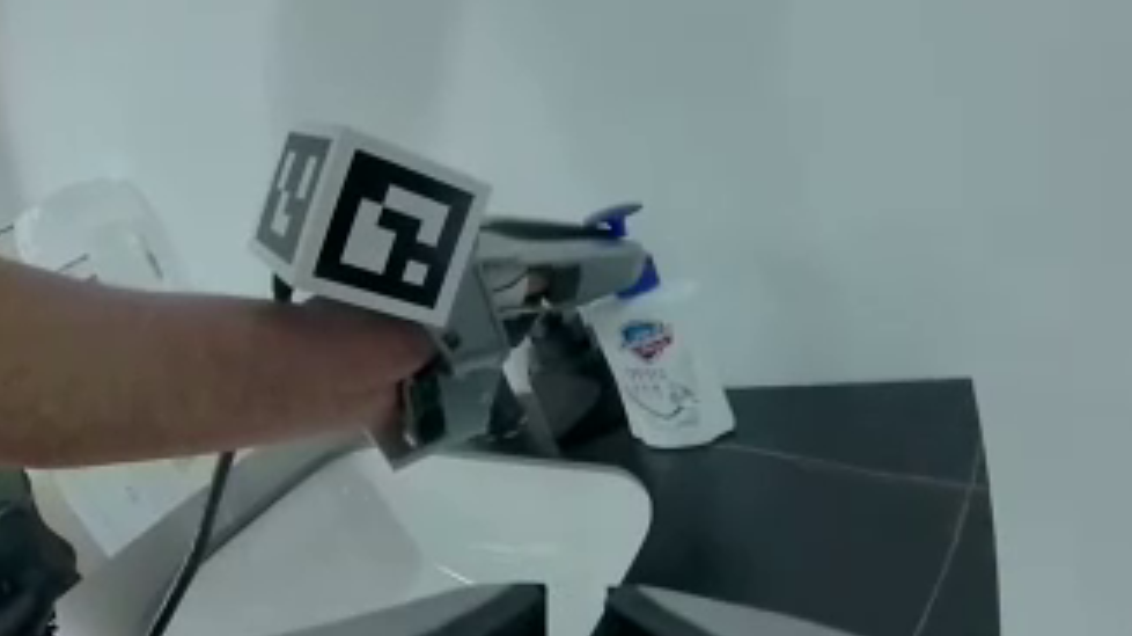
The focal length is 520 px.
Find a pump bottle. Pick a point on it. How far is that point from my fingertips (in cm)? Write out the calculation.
Where the fingertips would meet: pixel (543, 566), depth ~ 10.7 cm
Pump bottle: pixel (658, 370), depth ~ 34.2 cm
Forward = object depth - fingertip depth = 34.2 - 10.7 = 23.5 cm
Right of the fingertips ~ 6.1 cm
Down from the fingertips ~ -2.0 cm
Distance = sqrt(forward**2 + right**2 + down**2) = sqrt(23.5**2 + 6.1**2 + (-2.0)**2) = 24.4 cm
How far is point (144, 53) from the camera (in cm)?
65.5
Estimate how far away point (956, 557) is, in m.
0.201
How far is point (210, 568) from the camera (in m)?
0.426
